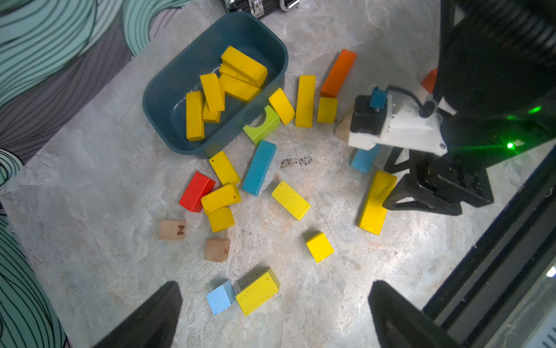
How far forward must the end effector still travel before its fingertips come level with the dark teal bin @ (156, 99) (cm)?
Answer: approx. 30.3 cm
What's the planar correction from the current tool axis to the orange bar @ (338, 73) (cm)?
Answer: 11.2 cm right; 8.3 cm up
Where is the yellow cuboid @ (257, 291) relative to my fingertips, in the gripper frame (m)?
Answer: 0.026 m left; 0.175 m down; 0.116 m forward
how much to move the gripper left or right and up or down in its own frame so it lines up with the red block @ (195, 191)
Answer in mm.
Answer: 130 mm left; 78 mm down
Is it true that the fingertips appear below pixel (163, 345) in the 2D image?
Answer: no
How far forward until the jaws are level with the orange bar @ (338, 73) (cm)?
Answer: approx. 31.9 cm
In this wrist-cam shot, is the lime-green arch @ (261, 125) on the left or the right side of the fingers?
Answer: left
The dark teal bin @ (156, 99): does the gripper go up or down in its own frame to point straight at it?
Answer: up
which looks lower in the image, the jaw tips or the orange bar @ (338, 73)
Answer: the jaw tips
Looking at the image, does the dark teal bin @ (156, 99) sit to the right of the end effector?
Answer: no
